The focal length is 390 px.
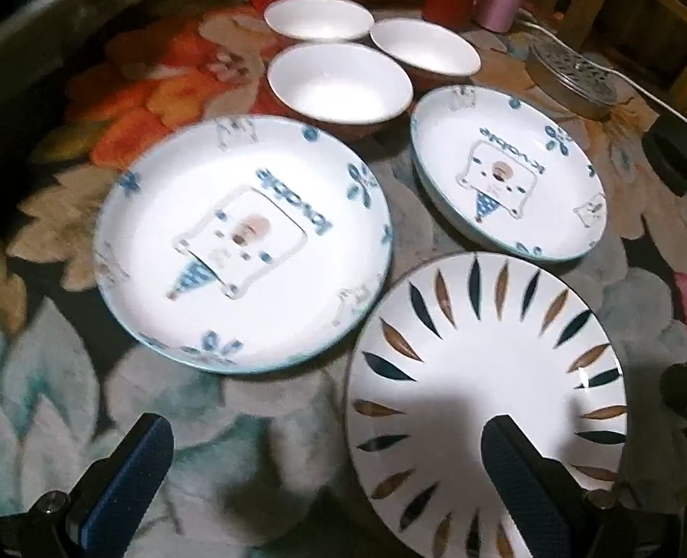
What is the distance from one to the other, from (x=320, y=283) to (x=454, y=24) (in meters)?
0.429

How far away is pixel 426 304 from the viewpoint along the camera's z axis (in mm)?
245

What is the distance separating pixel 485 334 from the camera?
0.250 metres

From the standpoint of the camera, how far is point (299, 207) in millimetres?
270

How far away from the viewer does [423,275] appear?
0.237m

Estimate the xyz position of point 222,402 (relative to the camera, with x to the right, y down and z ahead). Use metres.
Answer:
(-0.070, 0.071, 0.213)

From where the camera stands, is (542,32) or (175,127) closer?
(175,127)

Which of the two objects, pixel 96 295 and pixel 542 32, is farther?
pixel 542 32

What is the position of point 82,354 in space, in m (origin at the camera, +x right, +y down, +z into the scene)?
(-0.169, 0.046, 0.211)

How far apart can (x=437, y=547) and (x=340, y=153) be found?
0.830 feet

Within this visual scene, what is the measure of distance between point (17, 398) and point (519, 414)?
0.339 m

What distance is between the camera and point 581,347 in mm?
243

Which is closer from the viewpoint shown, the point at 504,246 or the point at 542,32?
the point at 504,246

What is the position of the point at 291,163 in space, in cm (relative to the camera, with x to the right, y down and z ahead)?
(-3.8, -8.5, 28.0)

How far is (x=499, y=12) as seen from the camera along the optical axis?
0.441m

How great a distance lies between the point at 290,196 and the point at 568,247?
0.727 feet

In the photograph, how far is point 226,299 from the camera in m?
0.234

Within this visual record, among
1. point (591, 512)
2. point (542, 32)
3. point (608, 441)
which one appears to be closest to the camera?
point (591, 512)

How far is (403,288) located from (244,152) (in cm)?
15.5

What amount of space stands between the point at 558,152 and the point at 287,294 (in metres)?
0.289

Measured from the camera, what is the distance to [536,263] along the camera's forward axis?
0.287m

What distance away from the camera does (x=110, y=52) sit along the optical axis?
352 mm

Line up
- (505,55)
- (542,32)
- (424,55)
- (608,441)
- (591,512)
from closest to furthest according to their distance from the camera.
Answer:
(591,512) < (608,441) < (424,55) < (505,55) < (542,32)
